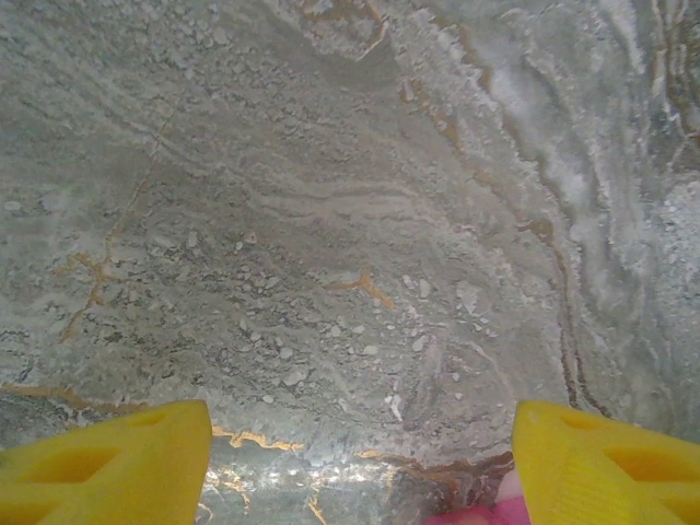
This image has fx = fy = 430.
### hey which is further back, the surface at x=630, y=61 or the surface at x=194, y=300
The surface at x=630, y=61 is more distant.

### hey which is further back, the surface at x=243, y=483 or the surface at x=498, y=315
The surface at x=498, y=315 is more distant.

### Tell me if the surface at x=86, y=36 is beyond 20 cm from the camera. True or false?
false

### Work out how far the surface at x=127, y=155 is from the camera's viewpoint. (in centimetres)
Roughly 9.6 cm.

